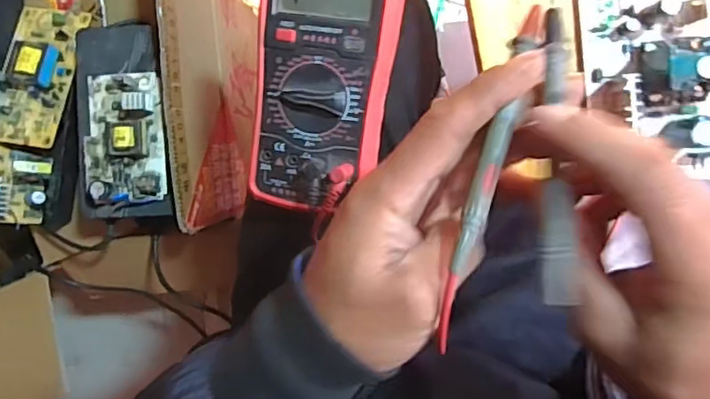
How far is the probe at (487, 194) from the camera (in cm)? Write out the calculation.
Endpoints: (536, 5), (442, 351)
Actual span ~ 15.1 cm
Span in pixels = sqrt((536 - 442)**2 + (351 - 5)**2) = 359 px
Focal length ~ 580 px
Depth = focal length * actual span / span in pixels = 580 * 15.1 / 359 = 24.4 cm
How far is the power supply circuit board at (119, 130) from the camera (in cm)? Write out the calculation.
Endpoints: (118, 73), (127, 204)
Actual span ~ 12.6 cm
Span in pixels = sqrt((127 - 118)**2 + (204 - 73)**2) = 131 px
Depth = focal length * actual span / span in pixels = 580 * 12.6 / 131 = 55.8 cm
